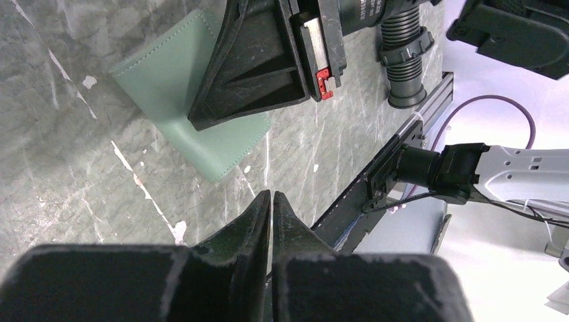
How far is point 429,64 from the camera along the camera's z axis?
21.26 inches

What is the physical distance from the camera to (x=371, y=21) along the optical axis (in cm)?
17.4

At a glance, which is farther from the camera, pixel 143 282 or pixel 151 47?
pixel 151 47

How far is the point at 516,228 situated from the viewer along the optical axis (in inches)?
34.05

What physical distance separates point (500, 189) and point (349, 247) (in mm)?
220

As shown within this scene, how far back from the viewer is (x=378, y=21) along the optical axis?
17.8 centimetres

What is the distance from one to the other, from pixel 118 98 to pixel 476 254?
107.6 cm

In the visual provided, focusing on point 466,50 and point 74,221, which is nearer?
point 74,221

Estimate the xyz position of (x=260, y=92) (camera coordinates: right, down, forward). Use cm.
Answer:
(-1.6, -4.6, 19.1)

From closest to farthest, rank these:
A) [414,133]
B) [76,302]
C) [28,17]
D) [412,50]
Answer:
[76,302] < [28,17] < [412,50] < [414,133]

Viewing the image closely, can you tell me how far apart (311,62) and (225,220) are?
16.8 centimetres

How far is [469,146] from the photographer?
1.391ft

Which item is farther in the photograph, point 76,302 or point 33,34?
point 33,34

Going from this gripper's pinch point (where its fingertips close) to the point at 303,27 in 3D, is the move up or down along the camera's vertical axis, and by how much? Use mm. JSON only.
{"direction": "up", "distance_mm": 89}

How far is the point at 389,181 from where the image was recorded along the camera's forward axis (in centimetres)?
48.2

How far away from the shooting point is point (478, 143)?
0.416 metres

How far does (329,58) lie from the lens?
0.534ft

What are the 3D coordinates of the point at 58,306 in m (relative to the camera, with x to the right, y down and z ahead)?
(-0.024, 0.015, 0.030)

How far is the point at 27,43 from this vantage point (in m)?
0.147

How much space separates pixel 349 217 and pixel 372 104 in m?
0.171

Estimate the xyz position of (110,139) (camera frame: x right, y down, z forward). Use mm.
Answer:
(-111, -15, 185)

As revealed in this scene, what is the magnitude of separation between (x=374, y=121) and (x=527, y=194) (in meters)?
0.208

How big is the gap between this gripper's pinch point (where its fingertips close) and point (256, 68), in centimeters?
8.3

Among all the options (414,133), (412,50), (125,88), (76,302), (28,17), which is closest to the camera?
(76,302)

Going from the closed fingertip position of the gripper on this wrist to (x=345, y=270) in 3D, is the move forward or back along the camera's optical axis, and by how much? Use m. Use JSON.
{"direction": "back", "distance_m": 0.117}

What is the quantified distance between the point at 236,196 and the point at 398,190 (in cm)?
36.3

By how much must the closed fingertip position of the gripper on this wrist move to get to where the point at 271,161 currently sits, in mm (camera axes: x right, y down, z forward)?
(-6, -19, 146)
